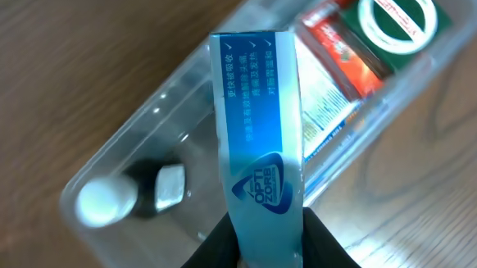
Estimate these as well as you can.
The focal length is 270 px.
Which way would a fan aimed from the light blue packet located at (x=258, y=135) at the red packet located at (x=340, y=49) push the air, right or left as seen by the camera? -> Right
To push the red packet located at (x=340, y=49) off the nearer of the photo's left and right edges, which side of it do I poke, right or left? -> Left
Say the small white-capped bottle located at (x=106, y=201) is blown rightward. Does it drift toward the middle or the edge of the image? -> The middle
If this photo were rotated 180 degrees, which would then sit nearer the top edge, the light blue packet located at (x=258, y=135) or the small white-capped bottle located at (x=106, y=201)? -> The small white-capped bottle
Is the small white-capped bottle located at (x=106, y=201)'s pixel x-coordinate greater than half the image width? -> No
